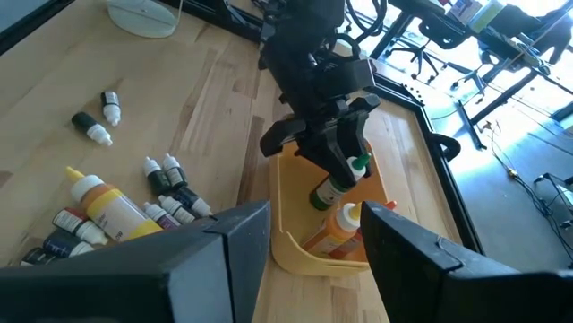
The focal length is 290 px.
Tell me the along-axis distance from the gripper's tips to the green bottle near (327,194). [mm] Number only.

253

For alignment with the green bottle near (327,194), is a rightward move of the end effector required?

yes

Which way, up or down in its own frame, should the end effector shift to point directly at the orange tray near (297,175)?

down

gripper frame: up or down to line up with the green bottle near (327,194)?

down

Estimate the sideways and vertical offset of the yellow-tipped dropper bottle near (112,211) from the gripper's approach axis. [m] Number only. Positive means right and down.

-0.180, 0.083

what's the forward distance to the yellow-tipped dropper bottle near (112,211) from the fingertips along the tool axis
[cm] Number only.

14.1

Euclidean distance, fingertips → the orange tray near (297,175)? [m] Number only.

0.326

